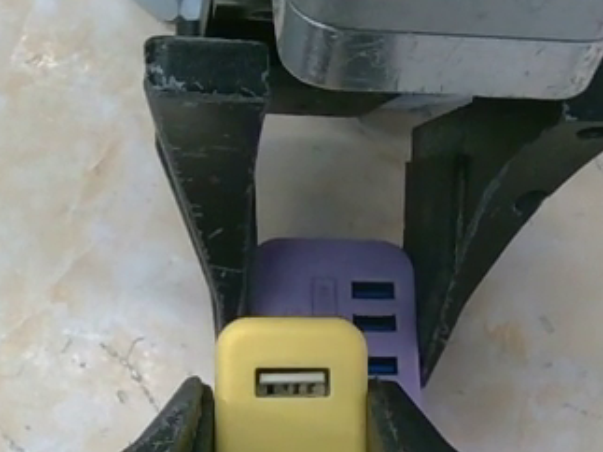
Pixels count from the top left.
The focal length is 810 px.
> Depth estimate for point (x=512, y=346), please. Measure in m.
Roughly 0.257 m.
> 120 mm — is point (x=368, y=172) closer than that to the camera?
No
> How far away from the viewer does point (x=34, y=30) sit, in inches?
I'd estimate 11.5 in.
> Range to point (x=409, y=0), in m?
0.091 m from the camera.
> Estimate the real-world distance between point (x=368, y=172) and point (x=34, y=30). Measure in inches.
About 5.0 in.
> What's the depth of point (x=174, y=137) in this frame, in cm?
Roughly 15.8 cm.
